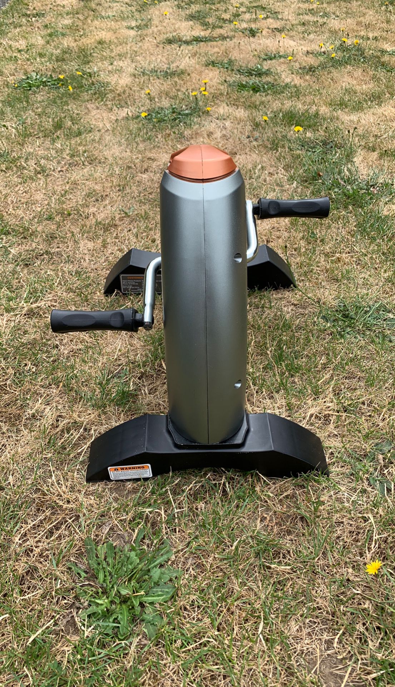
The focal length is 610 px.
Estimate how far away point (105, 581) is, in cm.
95.1
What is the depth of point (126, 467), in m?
1.058
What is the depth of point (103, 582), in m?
0.952
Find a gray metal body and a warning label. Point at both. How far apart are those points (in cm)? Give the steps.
Gray metal body: at (203, 303), depth ≈ 89.9 cm
Warning label: at (129, 472), depth ≈ 107.0 cm
Offset in the image plane ≈ 31.0 cm
Depth offset = 107.0 - 89.9 = 17.1 cm
Straight-line distance = sqrt(offset in the image plane^2 + depth offset^2) = sqrt(31.0^2 + 17.1^2) = 35.4 cm
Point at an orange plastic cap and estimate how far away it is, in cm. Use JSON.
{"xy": [201, 163], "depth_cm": 87.9}
